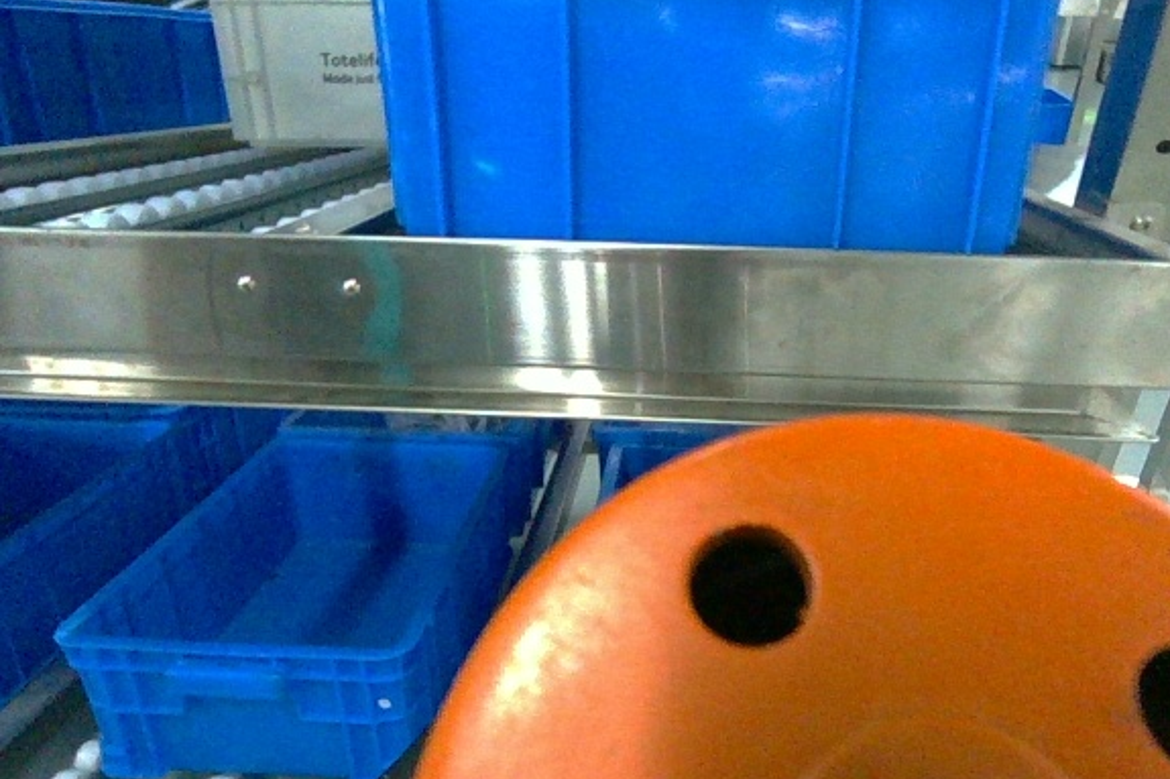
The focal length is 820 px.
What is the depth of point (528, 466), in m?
1.155
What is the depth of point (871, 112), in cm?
39.0
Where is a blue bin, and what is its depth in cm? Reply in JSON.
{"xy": [721, 68], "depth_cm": 38.5}
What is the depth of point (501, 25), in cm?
38.3
